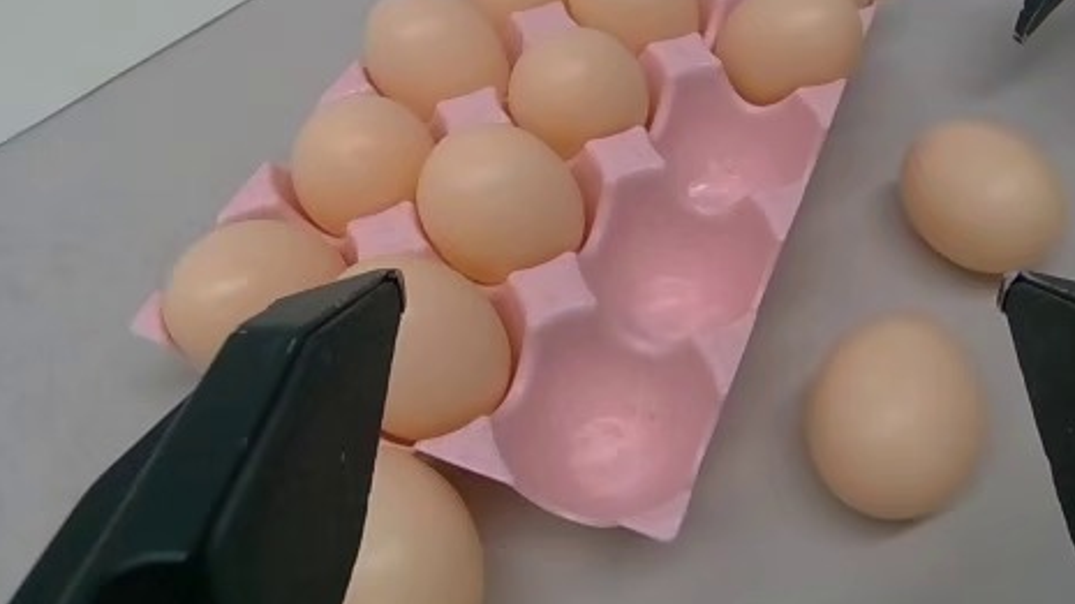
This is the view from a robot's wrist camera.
> Width of the egg at 898,403 please. Use cm.
3.8
